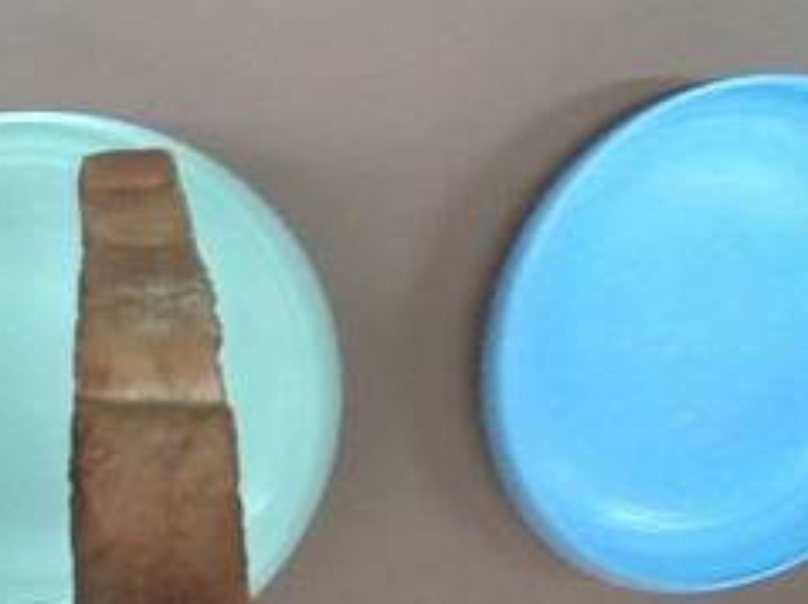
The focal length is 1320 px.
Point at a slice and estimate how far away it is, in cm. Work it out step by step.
Pixel: (157, 514)
Edges: (74, 519), (240, 511)
Size in pixels = sqrt((240 - 74)^2 + (519 - 511)^2) = 166 px
True size ≈ 1.6 cm
Depth = focal length * true size / size in pixels = 1320 * 1.6 / 166 = 12.7 cm
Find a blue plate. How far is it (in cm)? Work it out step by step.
Pixel: (738, 293)
Edges: (729, 83), (729, 585)
Size in pixels = 585 - 83 = 502 px
True size ≈ 19.6 cm
Depth = focal length * true size / size in pixels = 1320 * 19.6 / 502 = 51.5 cm
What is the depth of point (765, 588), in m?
0.554
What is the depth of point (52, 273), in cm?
43.5
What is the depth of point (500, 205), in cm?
47.7
